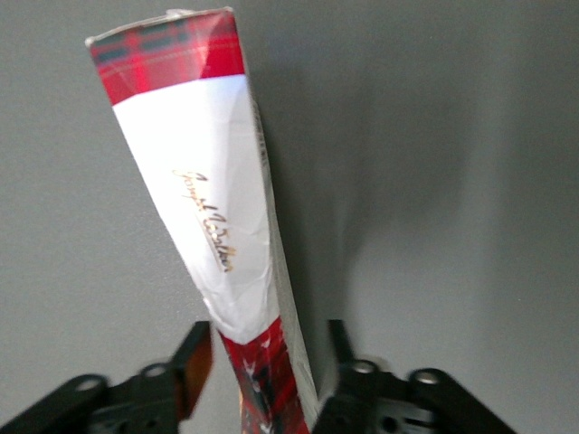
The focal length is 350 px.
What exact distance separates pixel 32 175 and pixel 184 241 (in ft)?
0.515

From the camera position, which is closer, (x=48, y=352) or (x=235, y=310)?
(x=235, y=310)

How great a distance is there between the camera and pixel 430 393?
0.321 ft

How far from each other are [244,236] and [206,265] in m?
0.014

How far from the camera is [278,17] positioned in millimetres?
185

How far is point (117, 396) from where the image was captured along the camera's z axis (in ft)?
0.352

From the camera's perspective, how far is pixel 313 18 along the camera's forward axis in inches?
7.30

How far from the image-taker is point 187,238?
9.8cm

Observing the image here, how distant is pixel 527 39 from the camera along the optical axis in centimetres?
19.2

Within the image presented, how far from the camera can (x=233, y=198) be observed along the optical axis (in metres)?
0.096

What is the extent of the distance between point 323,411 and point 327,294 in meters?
0.135

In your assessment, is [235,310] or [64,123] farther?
[64,123]

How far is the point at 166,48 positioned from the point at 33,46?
0.149m

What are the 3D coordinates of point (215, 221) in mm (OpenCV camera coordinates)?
(-21, 0, 95)

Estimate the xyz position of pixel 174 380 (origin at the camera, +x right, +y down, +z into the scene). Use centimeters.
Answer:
(-3.8, 5.0, 11.1)

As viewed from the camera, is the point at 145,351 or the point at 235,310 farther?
the point at 145,351

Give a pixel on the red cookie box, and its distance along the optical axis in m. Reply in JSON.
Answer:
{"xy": [213, 198], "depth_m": 0.094}

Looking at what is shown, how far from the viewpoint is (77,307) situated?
0.712ft
